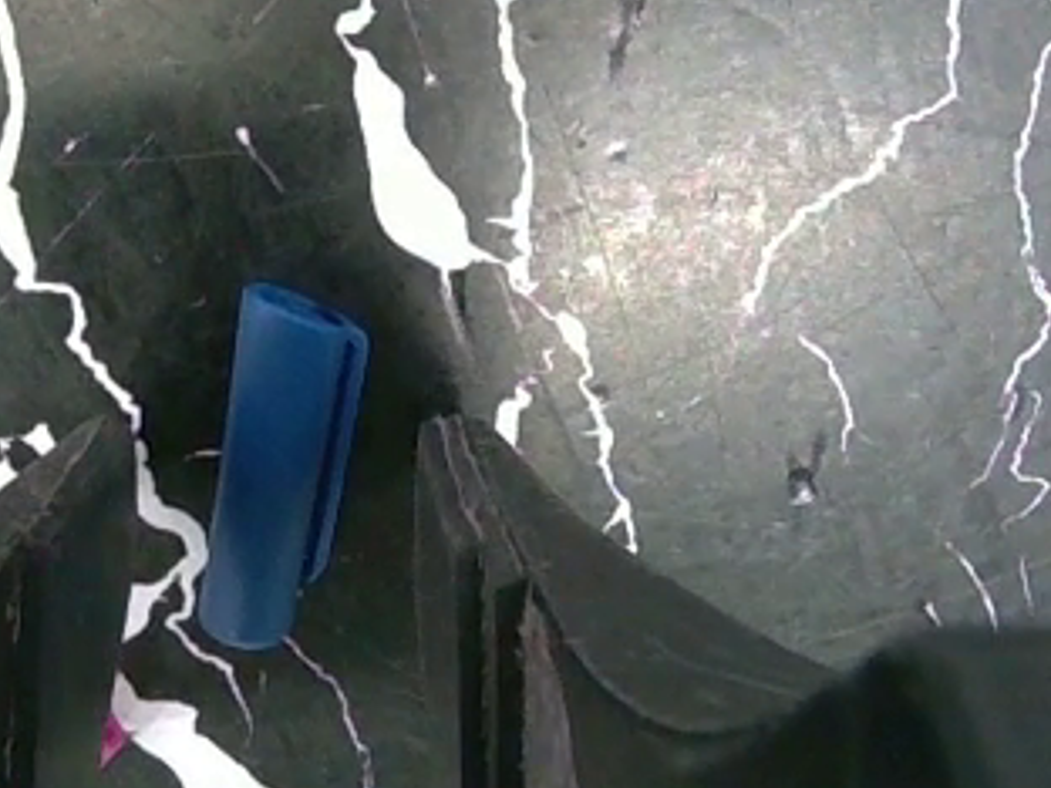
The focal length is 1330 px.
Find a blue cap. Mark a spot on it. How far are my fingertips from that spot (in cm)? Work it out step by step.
Where the fingertips would meet: at (273, 441), depth ≈ 14.9 cm
Blue cap: at (301, 355), depth ≈ 14.2 cm
Ahead = object depth - fingertip depth = 14.2 - 14.9 = -0.7 cm
Right of the fingertips ≈ 0.3 cm
Down from the fingertips ≈ -1.0 cm
Distance = sqrt(ahead^2 + right^2 + down^2) = sqrt((-0.7)^2 + 0.3^2 + (-1.0)^2) = 1.3 cm
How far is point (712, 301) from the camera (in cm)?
15.1
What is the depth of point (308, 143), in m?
0.144
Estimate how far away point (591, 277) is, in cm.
15.0
